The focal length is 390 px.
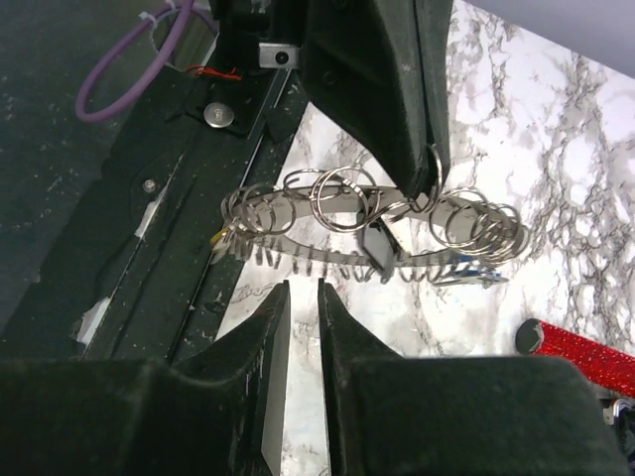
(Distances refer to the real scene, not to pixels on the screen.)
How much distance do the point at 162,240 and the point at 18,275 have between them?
0.11 metres

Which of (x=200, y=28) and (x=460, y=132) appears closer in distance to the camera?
(x=200, y=28)

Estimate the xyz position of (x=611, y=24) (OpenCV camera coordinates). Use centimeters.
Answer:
(42.3, -31.4, 56.0)

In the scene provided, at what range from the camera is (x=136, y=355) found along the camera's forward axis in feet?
1.04

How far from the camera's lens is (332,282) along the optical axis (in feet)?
1.22

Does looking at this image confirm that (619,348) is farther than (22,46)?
Yes

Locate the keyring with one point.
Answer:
[343, 203]

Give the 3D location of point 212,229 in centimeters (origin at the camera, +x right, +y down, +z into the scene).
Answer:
(-10.1, -1.0, 36.6)

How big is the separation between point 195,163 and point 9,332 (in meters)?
0.21

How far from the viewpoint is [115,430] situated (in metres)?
0.03

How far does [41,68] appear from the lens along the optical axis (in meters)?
0.38

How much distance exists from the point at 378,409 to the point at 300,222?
0.36 metres

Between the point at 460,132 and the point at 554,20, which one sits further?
the point at 554,20

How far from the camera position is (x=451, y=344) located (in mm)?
379

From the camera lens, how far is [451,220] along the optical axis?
141mm

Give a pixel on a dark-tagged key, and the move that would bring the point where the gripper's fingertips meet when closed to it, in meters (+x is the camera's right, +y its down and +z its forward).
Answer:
(380, 249), offset (0.028, -0.016, -0.005)

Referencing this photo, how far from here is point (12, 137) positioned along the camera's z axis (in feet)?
1.14

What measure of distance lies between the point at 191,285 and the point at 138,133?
160 mm

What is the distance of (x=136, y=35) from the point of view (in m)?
0.41
